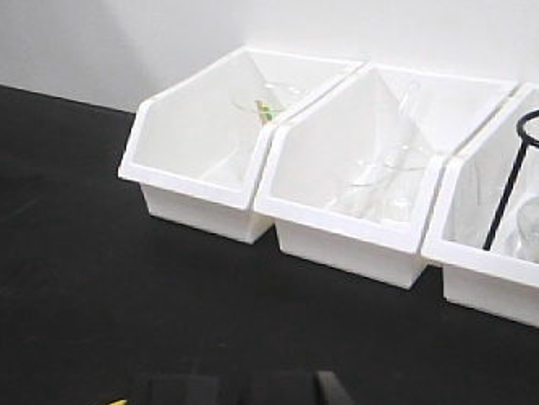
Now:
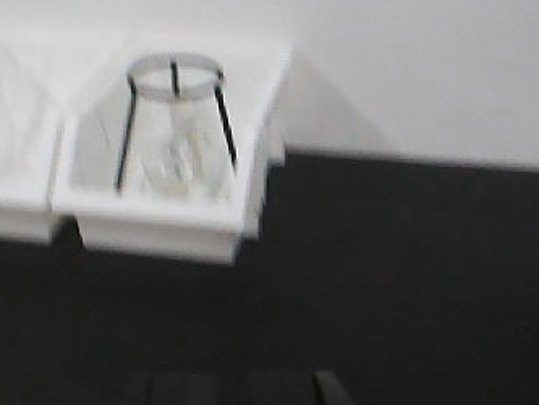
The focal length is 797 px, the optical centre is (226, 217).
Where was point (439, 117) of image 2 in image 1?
out of view
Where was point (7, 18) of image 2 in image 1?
[392, 56]
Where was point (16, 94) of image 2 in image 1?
[388, 130]
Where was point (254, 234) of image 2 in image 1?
out of view
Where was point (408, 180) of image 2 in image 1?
out of view
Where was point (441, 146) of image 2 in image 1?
out of view
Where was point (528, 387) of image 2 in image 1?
out of view
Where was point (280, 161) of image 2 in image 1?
out of view
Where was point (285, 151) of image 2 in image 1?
out of view
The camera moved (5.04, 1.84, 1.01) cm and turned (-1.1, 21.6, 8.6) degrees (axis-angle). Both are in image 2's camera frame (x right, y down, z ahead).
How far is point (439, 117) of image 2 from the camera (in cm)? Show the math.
In image 1: out of view, so can't triangulate
Estimated depth: about 76.8 cm
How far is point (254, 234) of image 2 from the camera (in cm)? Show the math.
In image 1: out of view, so can't triangulate
Estimated depth: about 67.9 cm
